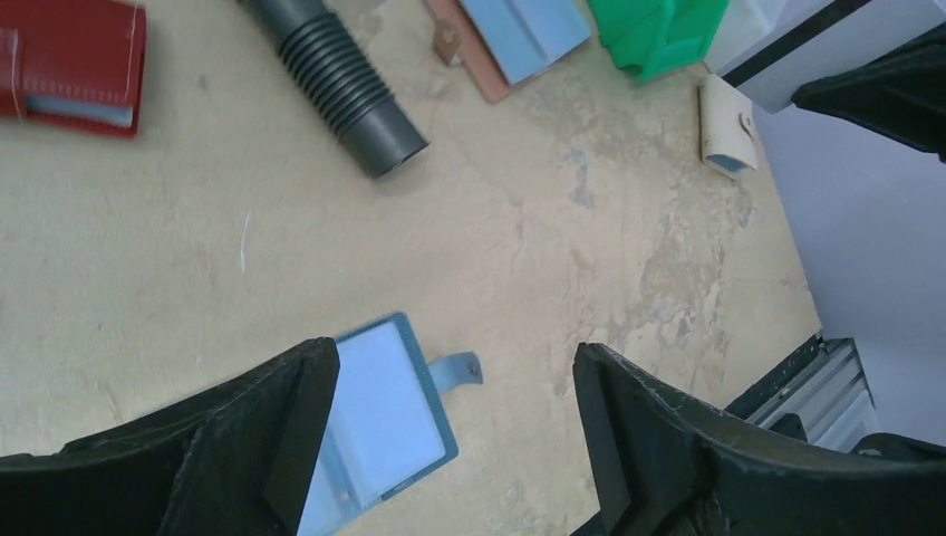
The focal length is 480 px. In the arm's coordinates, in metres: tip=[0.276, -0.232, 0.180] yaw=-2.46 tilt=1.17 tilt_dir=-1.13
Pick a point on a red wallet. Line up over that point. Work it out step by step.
Red wallet: at (70, 39)
Going straight down, the gripper lands at: (323, 373)
Offset right in the image ~ -0.142 m
Offset up in the image ~ 0.147 m
Image right, in the arm's axes = (cos(yaw), sin(yaw)) = (cos(-2.46), sin(-2.46)) = (-0.777, -0.630)
Image up, in the arm's axes = (-sin(yaw), cos(yaw)) = (0.630, -0.777)
Move = offset right * image right + offset up * image up = -0.142 * (-0.777, -0.630) + 0.147 * (0.630, -0.777) = (0.203, -0.025) m
New position = tip + move = (0.276, -0.232) + (0.203, -0.025) = (0.479, -0.257) m
Distance to move = sqrt(0.203**2 + (-0.025)**2) = 0.205 m
Lined up before the move (within 0.02 m)? 0.205 >= 0.02, so no
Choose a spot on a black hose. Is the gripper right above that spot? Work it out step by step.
Black hose: at (339, 83)
Going straight down, the gripper lands at: (323, 373)
Offset right in the image ~ -0.017 m (as if seen from straight overhead; perspective puts the point's pixel right of the landing spot)
Offset up in the image ~ 0.168 m
Image right, in the arm's axes = (cos(yaw), sin(yaw)) = (cos(-2.46), sin(-2.46)) = (-0.777, -0.630)
Image up, in the arm's axes = (-sin(yaw), cos(yaw)) = (0.630, -0.777)
Move = offset right * image right + offset up * image up = -0.017 * (-0.777, -0.630) + 0.168 * (0.630, -0.777) = (0.119, -0.120) m
New position = tip + move = (0.276, -0.232) + (0.119, -0.120) = (0.395, -0.352) m
Distance to move = sqrt(0.119**2 + (-0.120)**2) = 0.169 m
Lined up (within 0.02 m)? 0.169 >= 0.02, so no
